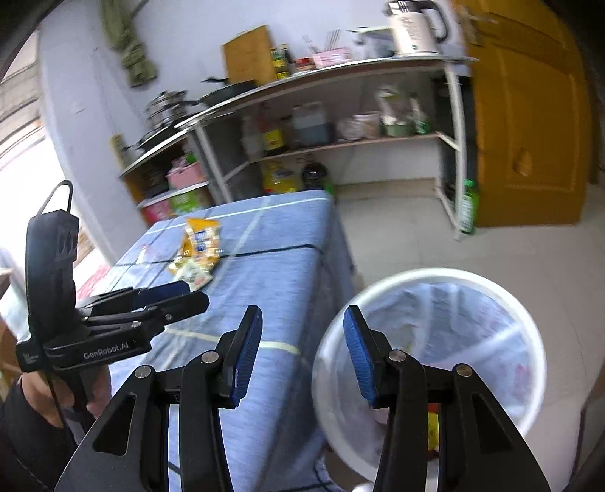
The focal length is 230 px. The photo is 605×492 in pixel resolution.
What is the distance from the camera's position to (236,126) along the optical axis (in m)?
1.096

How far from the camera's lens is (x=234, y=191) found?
3.568 feet

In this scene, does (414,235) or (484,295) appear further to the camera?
(414,235)

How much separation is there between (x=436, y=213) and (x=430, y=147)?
364mm

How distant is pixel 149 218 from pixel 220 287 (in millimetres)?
1376

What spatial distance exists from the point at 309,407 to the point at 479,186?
1004 mm

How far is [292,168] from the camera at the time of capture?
1.233 m

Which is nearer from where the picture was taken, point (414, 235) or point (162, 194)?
point (414, 235)

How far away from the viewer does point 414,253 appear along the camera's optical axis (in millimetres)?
862

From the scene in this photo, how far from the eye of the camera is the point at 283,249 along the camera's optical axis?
1.148ft

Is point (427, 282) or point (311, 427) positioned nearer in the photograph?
point (311, 427)

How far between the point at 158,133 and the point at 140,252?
0.725 m

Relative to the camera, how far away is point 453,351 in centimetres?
25.8

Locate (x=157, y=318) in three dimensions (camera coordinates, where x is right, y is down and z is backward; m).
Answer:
(-0.101, 0.045, -0.136)

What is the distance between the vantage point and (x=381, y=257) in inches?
35.42

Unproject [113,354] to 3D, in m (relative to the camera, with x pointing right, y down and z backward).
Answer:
(-0.110, 0.059, -0.094)

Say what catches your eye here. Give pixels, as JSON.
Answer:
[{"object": "smooth white plastic trash bin", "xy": [529, 322]}]

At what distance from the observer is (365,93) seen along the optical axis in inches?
37.01
